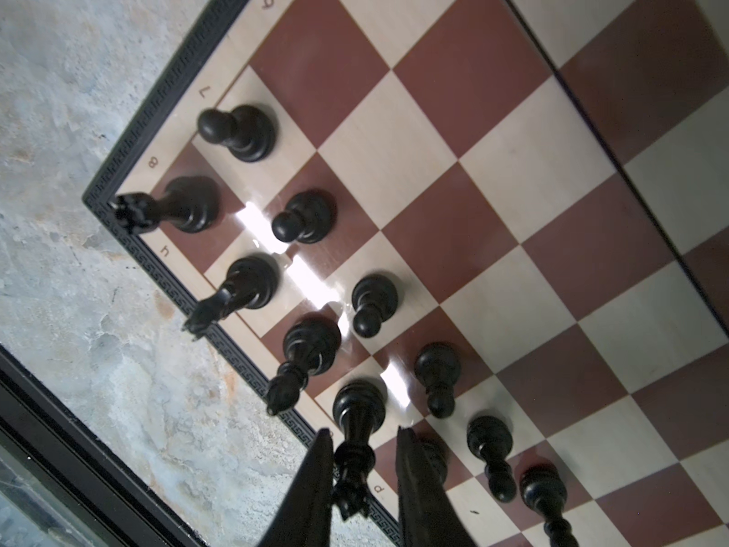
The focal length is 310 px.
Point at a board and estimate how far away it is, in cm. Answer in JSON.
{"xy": [419, 101], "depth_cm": 9.0}
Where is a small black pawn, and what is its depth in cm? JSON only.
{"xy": [489, 437], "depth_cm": 10.8}
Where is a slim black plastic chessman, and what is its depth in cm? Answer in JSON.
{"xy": [185, 206], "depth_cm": 9.8}
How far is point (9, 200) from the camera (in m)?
0.141
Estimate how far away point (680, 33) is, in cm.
7.7
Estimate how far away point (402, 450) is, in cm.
8.3
